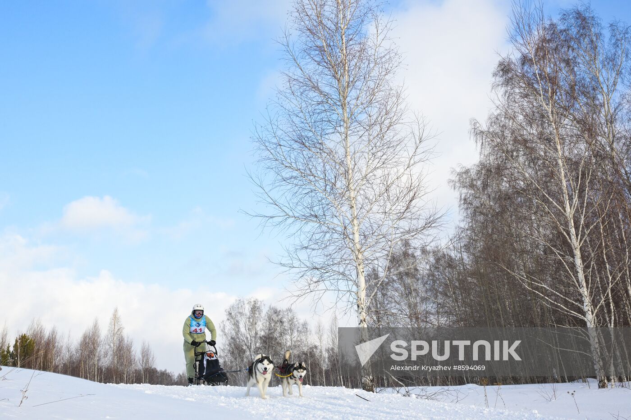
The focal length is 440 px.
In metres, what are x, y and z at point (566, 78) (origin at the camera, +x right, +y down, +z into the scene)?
(7.84, -4.11, 13.90)

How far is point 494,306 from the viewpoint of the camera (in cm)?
2481

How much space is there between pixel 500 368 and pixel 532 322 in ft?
9.44

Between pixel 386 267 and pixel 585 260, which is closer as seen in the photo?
pixel 386 267

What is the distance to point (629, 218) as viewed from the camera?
13.1 meters

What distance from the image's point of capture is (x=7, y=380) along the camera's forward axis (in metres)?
4.95

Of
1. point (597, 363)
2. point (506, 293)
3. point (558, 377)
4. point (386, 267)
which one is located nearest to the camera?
point (386, 267)

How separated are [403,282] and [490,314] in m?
7.53

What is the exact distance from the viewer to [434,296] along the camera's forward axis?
26.8 metres

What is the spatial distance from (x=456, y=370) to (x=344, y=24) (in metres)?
19.3

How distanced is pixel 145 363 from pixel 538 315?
161ft

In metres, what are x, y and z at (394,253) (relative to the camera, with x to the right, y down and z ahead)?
(1.89, 1.04, 10.70)

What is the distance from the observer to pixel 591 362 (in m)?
19.3

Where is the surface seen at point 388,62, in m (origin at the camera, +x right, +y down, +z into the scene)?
(1.73, -3.50, 10.53)

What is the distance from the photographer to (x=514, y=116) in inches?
529

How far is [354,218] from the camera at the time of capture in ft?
31.2

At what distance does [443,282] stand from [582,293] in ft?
50.3

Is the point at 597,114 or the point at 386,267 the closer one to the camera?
the point at 386,267

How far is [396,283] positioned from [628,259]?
10.5m

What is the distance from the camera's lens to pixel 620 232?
47.9 ft

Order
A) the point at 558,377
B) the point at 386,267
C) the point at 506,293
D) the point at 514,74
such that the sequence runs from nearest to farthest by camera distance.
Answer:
1. the point at 386,267
2. the point at 514,74
3. the point at 558,377
4. the point at 506,293

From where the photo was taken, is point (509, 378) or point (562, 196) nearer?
point (562, 196)

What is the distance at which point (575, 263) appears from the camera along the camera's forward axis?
12047mm
